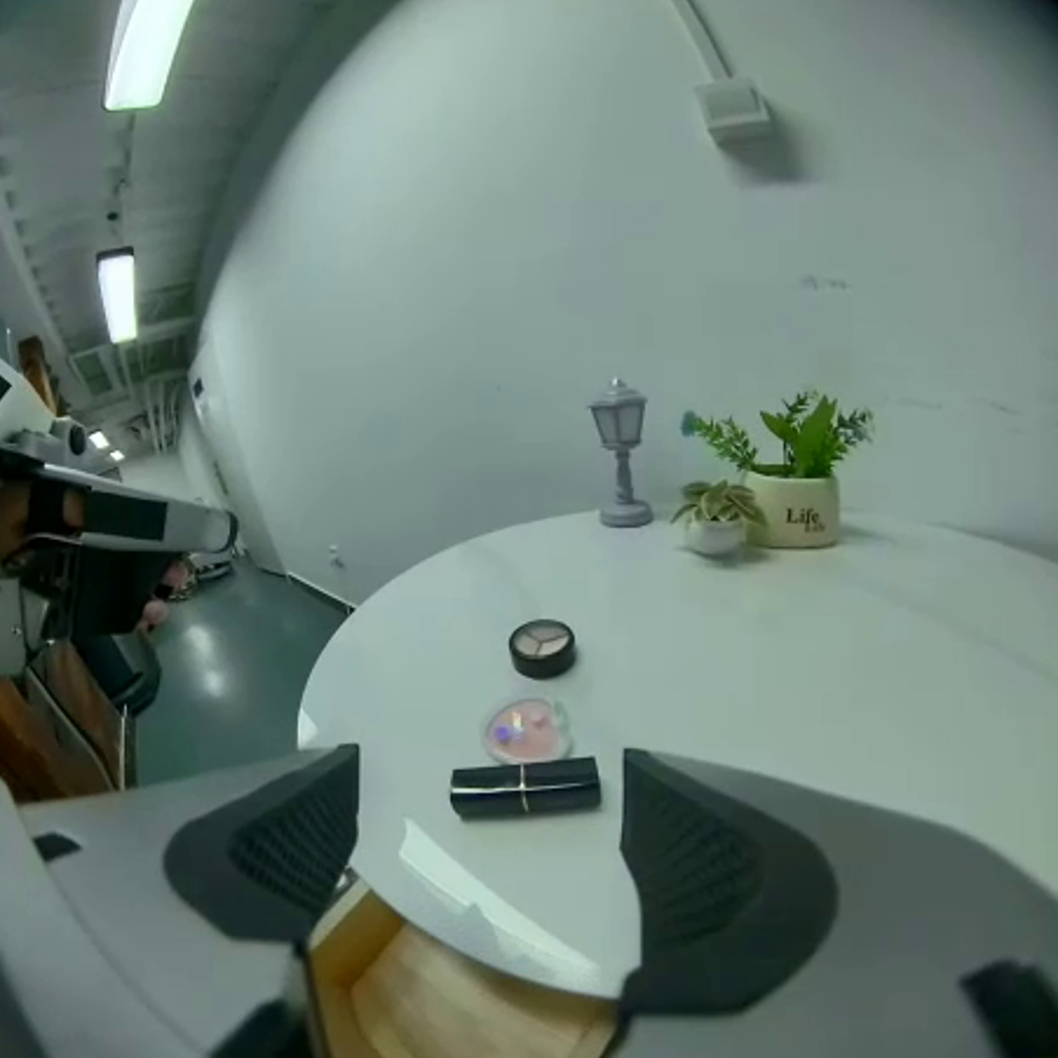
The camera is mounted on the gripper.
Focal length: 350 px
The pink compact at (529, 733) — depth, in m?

Around 0.205 m.

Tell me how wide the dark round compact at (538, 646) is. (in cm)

It measures about 4.7 cm.

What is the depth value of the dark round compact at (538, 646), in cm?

Its depth is about 25.4 cm.

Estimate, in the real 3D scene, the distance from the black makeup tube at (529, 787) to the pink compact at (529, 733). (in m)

~0.048 m

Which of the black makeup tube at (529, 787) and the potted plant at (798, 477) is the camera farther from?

The potted plant is the farther one.

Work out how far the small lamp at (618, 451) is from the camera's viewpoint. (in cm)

About 44.9 cm.

